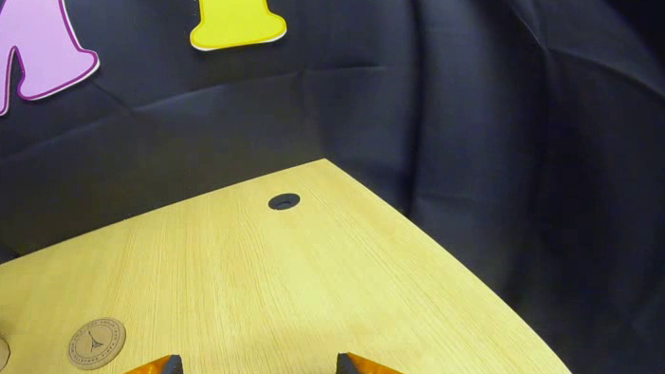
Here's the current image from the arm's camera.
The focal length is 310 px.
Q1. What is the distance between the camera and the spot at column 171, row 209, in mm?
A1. The spot at column 171, row 209 sits about 502 millimetres away.

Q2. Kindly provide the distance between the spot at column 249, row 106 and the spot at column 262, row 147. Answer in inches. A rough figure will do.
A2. ~4 inches

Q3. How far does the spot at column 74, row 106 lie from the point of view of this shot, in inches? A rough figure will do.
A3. Roughly 13 inches from the viewpoint.

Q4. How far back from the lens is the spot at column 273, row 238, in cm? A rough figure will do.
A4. Depth: 39 centimetres.

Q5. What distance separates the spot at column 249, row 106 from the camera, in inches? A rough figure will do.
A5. It's roughly 19 inches from the lens.

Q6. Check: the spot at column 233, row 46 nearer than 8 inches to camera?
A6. Nope.

